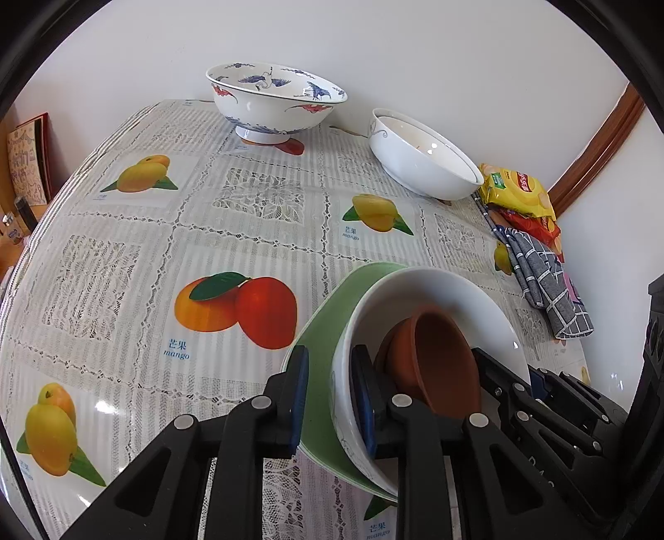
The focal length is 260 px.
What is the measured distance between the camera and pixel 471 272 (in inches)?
10.94

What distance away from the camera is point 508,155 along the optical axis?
1.394 feet

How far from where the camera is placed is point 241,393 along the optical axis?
0.13m

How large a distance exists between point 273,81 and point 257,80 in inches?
1.01

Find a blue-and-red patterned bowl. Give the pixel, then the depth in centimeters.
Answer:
(273,104), 19.7 centimeters

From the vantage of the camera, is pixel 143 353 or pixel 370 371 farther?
pixel 143 353

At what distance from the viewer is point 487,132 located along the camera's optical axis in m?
0.39

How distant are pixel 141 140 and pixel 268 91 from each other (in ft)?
0.65

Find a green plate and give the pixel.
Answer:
(328, 303)

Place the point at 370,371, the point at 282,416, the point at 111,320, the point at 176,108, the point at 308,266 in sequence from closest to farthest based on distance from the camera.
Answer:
the point at 282,416
the point at 370,371
the point at 111,320
the point at 308,266
the point at 176,108

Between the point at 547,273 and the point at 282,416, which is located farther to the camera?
the point at 547,273

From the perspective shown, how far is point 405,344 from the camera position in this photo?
10.4cm

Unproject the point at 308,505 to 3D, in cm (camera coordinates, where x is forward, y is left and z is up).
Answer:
(10.8, 1.1, -12.5)

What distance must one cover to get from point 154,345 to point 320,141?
32.7cm

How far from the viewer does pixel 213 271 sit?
0.546 feet

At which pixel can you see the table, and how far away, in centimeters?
(125, 270), 14.0 centimeters

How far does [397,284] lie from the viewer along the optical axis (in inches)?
4.99

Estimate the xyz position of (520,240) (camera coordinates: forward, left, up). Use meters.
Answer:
(0.319, -0.308, 0.078)

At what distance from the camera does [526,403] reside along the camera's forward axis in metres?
0.08

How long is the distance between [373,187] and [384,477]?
0.30 metres
